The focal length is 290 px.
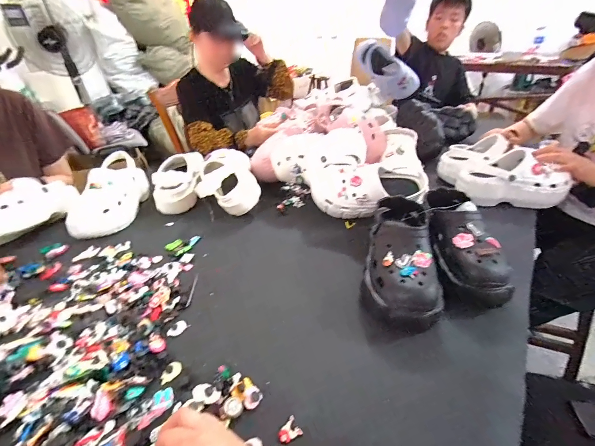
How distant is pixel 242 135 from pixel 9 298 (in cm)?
73.3

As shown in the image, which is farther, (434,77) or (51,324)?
(434,77)

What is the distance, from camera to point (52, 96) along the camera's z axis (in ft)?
6.824

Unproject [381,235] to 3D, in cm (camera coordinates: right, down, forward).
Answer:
(13.9, 2.1, 48.8)

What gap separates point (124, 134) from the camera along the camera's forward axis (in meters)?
2.105

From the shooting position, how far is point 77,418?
12.78 inches

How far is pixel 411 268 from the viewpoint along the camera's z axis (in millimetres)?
436

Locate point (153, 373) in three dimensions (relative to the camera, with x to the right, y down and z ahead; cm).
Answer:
(-19.3, 20.2, 39.4)

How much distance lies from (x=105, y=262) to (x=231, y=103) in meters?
0.892

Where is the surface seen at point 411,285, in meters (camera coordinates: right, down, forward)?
(0.163, 0.090, 0.420)

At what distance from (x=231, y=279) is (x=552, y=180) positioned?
28.96 inches

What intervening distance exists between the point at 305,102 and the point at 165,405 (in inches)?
51.90

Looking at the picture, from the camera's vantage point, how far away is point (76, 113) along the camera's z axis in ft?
6.374

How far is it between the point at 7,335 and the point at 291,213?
1.798 ft

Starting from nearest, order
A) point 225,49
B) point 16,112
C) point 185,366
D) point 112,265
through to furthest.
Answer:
point 185,366, point 112,265, point 16,112, point 225,49

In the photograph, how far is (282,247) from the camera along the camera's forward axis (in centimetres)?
62.9

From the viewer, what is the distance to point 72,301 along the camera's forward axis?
496mm

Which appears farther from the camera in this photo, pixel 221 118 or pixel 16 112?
pixel 221 118

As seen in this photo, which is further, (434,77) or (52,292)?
(434,77)

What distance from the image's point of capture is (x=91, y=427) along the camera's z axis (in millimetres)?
332

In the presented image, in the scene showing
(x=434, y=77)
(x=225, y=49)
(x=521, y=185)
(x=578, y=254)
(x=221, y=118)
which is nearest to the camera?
(x=521, y=185)

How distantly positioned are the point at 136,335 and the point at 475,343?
0.498 metres

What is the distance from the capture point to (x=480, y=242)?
1.547 feet
